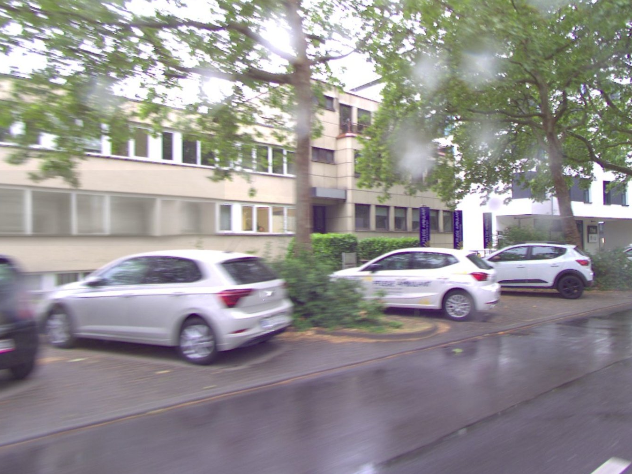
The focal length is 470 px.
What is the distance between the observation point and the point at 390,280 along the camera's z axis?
10.0 meters

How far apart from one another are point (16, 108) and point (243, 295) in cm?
762

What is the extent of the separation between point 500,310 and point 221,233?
13.4 metres

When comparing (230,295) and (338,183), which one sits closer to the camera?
(230,295)

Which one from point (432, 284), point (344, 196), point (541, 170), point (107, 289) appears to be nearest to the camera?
point (107, 289)

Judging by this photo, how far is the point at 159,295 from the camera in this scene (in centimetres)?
639

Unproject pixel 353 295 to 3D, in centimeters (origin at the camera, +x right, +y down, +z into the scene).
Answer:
(70, 103, 858)

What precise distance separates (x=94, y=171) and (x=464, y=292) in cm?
1439

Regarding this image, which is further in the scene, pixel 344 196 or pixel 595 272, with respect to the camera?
pixel 344 196

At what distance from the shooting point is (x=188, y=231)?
19976mm

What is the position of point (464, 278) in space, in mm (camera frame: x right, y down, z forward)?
(3001, 810, 9314)

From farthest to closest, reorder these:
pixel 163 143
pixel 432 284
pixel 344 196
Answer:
1. pixel 344 196
2. pixel 163 143
3. pixel 432 284

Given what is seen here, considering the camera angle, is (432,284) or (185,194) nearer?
(432,284)

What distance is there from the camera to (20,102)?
836 cm

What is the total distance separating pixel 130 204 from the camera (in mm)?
22894

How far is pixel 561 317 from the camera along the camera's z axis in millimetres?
9771

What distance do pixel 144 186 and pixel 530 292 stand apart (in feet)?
48.0

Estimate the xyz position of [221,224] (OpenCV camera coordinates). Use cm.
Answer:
(-429, -55, 2123)

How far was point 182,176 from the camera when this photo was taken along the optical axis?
19767 mm

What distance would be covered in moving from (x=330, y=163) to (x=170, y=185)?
9.00 metres

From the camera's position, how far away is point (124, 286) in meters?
6.71

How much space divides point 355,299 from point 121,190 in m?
12.9

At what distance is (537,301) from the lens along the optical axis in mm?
11876
